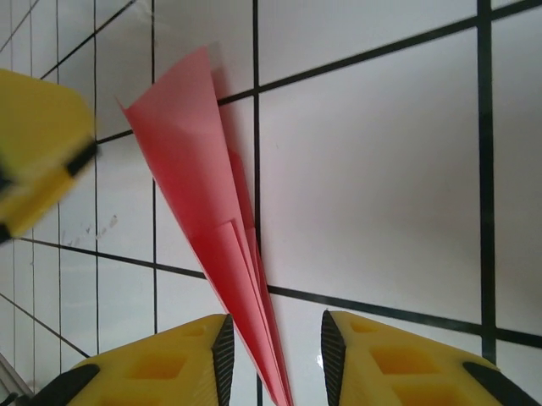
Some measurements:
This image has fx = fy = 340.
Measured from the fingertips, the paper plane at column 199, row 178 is 0.12 m away.
